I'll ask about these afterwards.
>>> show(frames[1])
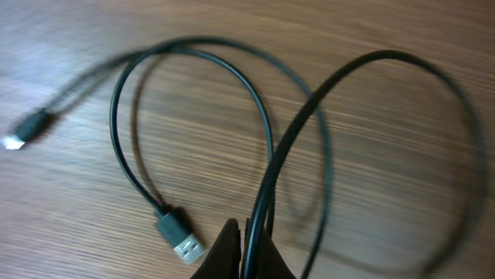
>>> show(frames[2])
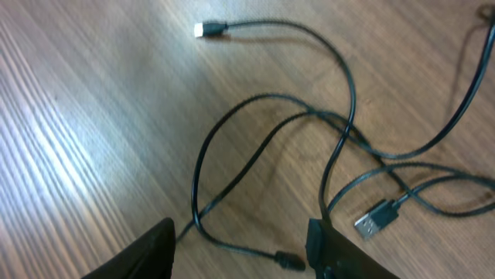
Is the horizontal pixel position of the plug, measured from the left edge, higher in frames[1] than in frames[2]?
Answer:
no
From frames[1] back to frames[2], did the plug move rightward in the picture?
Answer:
yes
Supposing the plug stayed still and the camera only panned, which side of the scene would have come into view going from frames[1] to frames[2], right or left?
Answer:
left
